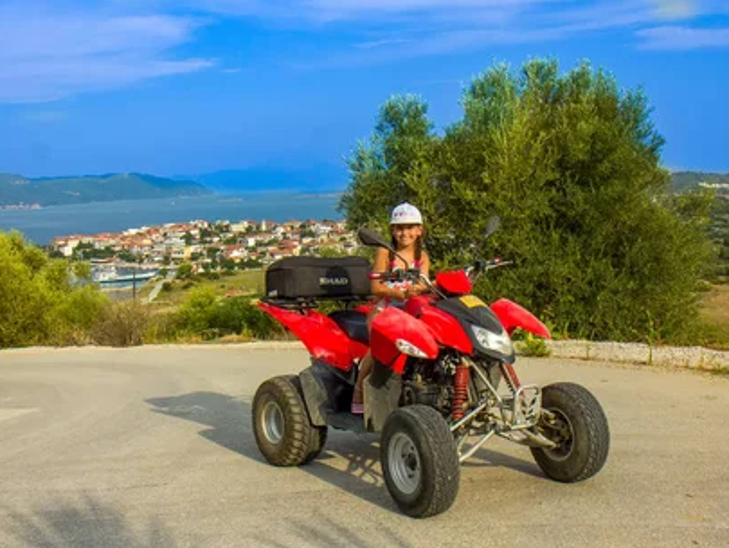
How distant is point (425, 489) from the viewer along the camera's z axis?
5.16m

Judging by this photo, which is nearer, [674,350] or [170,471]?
[170,471]

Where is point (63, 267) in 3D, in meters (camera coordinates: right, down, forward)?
(-8.68, -0.18, 25.32)

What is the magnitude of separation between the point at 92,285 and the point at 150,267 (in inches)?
209

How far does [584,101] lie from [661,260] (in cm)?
353

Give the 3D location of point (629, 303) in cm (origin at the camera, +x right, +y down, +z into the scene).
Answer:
(487, 55, 1648)

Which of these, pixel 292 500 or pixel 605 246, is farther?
pixel 605 246

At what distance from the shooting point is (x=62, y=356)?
56.1 feet

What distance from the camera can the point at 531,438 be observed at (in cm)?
578

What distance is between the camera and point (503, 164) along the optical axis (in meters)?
16.8

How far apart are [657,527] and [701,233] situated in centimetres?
1379

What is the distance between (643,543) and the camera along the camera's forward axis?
4760mm

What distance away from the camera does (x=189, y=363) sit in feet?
46.6

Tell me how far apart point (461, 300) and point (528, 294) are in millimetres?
11114

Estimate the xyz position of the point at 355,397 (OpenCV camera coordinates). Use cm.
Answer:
(-7, 91, 651)

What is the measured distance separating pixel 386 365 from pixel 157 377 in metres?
7.39

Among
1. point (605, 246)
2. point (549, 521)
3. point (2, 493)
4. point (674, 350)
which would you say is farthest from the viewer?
point (605, 246)

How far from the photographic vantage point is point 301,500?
5.84 m

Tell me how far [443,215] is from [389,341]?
13068 mm

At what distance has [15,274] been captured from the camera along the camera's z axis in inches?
844

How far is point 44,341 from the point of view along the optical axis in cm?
2109

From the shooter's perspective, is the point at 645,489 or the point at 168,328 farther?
the point at 168,328

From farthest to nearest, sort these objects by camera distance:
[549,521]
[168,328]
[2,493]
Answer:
[168,328] → [2,493] → [549,521]
